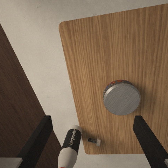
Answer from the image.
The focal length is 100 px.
[request] what in-plane offset gets the end effector aligned with the bottle seen at x=70, y=147 in the wrist cam view
Answer in cm. Positive means right and up.
[reply] -5.2, -13.4
[request] what in-plane offset gets the end effector aligned with the bolt seen at x=94, y=141 in the wrist cam view
Answer in cm. Use signs: + is right and up.
[reply] +0.9, -18.2
[request] Identify whether the can seen at x=121, y=97 is left or right of the gripper in the image.
[reply] right
[request] In this picture, how far from the camera is the bolt seen at x=94, y=141 (cm)?
[reply] 31.3
